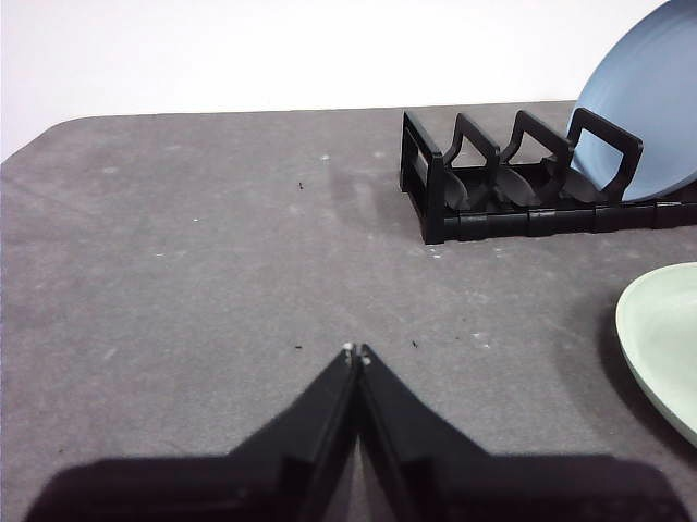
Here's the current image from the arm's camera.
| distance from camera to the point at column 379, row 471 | 0.092 m |
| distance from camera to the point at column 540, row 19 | 0.725 m |
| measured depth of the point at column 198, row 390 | 0.281 m |
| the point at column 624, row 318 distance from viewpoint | 0.294 m |
